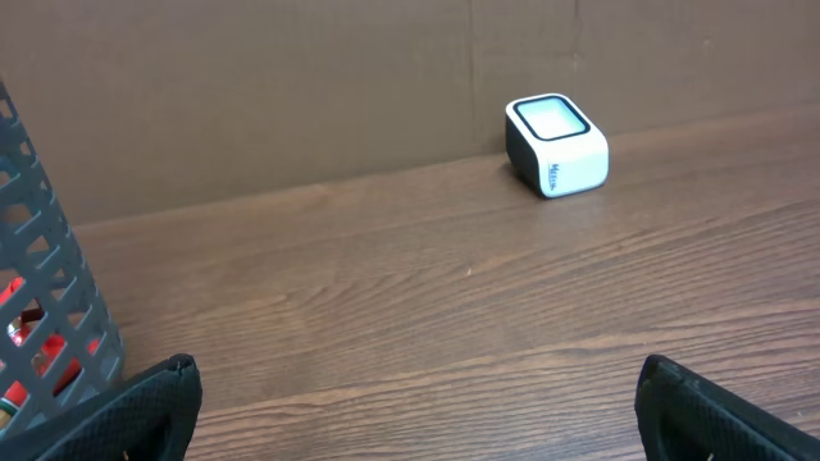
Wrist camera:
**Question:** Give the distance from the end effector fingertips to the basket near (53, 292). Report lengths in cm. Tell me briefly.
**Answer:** 27.0 cm.

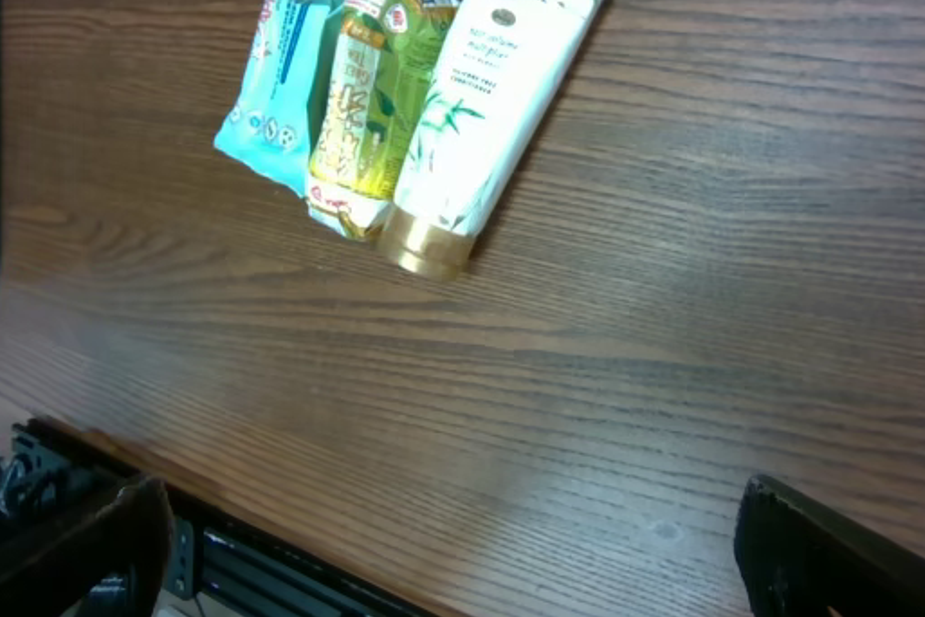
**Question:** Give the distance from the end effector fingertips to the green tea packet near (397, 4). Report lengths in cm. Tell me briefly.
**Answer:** 26.5 cm.

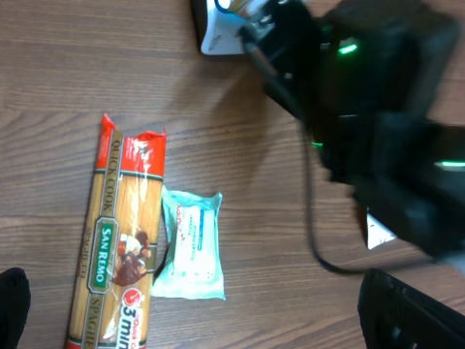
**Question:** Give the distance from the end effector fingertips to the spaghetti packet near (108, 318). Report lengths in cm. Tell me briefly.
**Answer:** 27.0 cm.

